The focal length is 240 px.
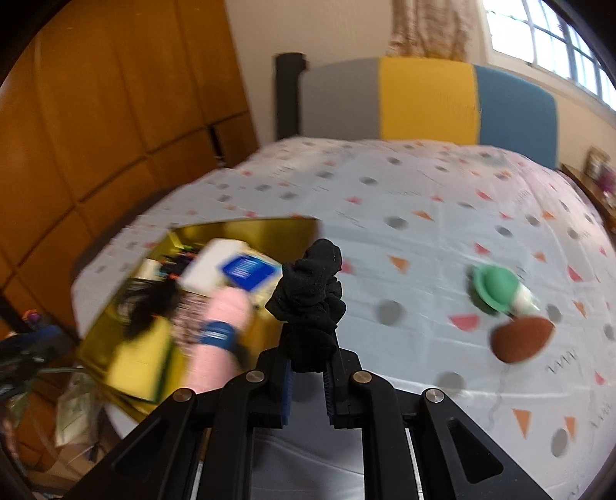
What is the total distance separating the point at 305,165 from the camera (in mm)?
576

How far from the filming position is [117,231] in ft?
1.974

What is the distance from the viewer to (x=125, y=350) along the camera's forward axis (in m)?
0.200

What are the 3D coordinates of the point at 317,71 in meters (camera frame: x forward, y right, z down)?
(0.770, 0.049, -0.863)

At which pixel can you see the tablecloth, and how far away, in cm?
(424,238), 31.2 cm

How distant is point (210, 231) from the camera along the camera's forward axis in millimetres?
355

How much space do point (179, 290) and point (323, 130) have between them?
930mm

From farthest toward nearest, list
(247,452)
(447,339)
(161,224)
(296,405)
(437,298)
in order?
(161,224)
(437,298)
(447,339)
(296,405)
(247,452)

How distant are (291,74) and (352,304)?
117.8 cm

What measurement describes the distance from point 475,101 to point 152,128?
4.385 feet

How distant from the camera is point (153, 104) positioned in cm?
71.5

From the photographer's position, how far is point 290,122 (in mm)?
1030

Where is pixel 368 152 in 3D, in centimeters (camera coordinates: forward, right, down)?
(57.7, 16.9, -31.6)

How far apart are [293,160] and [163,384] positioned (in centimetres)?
60.7

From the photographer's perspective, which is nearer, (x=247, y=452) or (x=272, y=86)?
(x=247, y=452)

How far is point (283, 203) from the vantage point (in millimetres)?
450

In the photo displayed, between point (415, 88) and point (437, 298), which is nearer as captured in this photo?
point (437, 298)

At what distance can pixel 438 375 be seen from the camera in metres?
0.177
